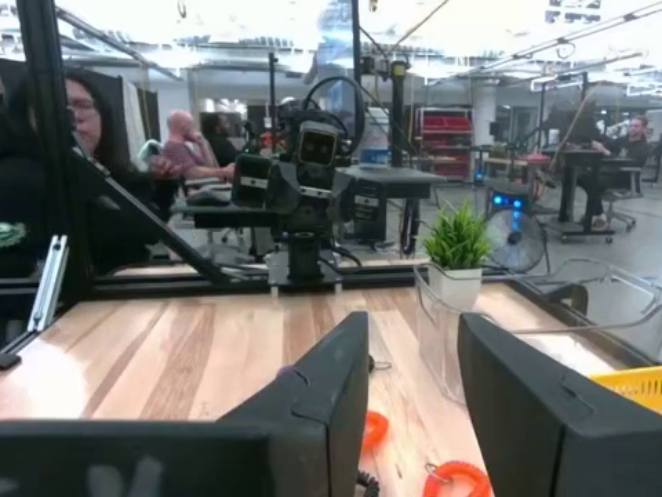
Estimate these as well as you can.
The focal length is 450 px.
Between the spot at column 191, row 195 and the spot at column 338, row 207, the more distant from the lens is the spot at column 191, row 195.
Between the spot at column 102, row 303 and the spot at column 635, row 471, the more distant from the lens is the spot at column 102, row 303.
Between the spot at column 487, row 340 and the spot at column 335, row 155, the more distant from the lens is the spot at column 335, row 155.
